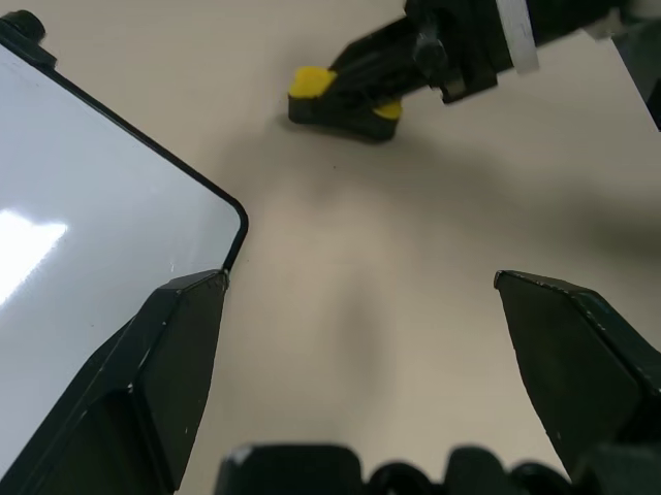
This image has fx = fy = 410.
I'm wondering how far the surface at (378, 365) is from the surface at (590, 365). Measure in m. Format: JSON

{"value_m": 0.126}

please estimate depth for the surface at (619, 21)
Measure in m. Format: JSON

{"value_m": 0.176}

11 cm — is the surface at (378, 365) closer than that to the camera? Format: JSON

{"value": false}

